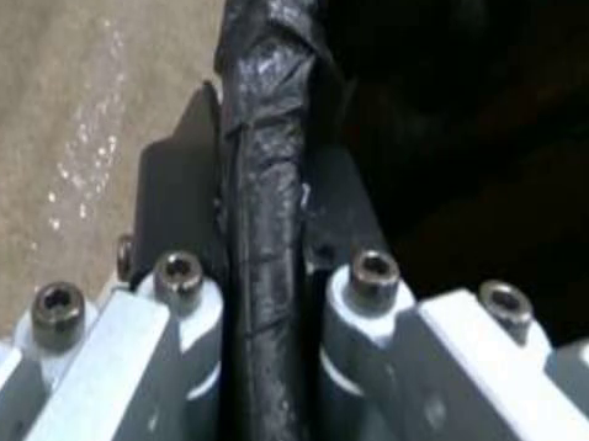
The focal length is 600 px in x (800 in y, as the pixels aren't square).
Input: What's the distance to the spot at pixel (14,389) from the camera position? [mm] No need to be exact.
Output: I'd say 74 millimeters.
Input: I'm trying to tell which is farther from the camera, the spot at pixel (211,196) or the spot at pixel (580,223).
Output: The spot at pixel (580,223), it's more distant.
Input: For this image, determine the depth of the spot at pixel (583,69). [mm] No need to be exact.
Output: Depth: 206 millimeters.
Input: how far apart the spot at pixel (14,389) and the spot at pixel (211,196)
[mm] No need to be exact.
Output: It's about 44 millimeters.
